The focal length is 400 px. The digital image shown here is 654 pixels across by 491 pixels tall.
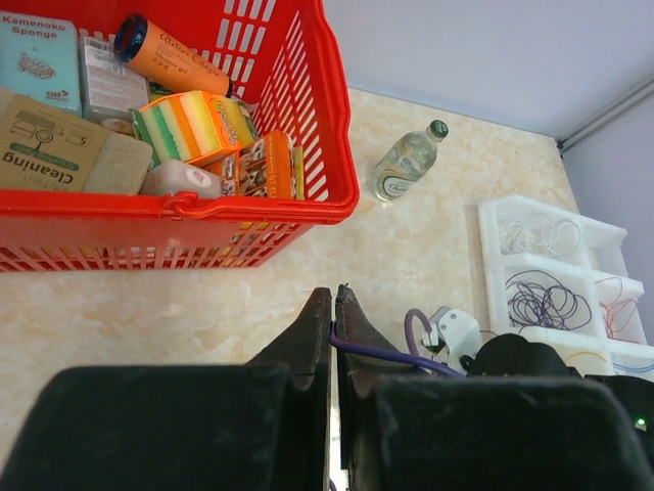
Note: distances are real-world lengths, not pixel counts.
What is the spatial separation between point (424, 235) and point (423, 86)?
0.31 metres

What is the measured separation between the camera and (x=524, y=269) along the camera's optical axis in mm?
655

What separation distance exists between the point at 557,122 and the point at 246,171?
0.80 m

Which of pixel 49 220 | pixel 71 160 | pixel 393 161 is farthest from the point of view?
pixel 393 161

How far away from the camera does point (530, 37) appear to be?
69.3 centimetres

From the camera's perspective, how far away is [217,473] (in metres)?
0.03

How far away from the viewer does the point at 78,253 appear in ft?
1.27

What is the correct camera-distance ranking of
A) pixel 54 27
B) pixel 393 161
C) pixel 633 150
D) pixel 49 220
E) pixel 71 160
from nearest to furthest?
pixel 49 220, pixel 71 160, pixel 54 27, pixel 393 161, pixel 633 150

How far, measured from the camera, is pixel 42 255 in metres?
0.38

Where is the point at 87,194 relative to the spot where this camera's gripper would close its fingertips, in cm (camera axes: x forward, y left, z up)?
(12.1, 16.8, 5.4)

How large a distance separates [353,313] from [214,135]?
39.2 centimetres

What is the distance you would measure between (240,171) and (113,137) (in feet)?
0.43

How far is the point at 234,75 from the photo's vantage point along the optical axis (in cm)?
55.5

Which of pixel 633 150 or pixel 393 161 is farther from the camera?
pixel 633 150

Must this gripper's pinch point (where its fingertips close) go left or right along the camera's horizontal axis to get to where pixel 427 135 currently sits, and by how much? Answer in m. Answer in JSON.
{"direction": "right", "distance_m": 0.132}

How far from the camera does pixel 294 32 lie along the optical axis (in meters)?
0.46

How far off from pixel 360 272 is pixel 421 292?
0.11 meters

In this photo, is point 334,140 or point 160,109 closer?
point 334,140

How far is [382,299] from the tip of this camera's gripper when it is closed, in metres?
0.46

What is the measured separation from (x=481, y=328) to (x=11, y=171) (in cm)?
63.8

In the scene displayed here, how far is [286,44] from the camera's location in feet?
1.58

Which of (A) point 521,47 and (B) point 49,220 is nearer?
(B) point 49,220

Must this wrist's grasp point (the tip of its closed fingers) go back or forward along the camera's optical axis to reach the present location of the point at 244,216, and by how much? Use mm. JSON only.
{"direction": "forward", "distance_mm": 163}

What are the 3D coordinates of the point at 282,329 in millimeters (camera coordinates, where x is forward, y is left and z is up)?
(529, 66, -111)

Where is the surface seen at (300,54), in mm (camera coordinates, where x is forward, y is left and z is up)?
(449, 35, 216)

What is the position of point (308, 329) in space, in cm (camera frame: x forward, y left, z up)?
(10.0, 0.6, -2.1)

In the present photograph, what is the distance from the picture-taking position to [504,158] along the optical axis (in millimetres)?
847
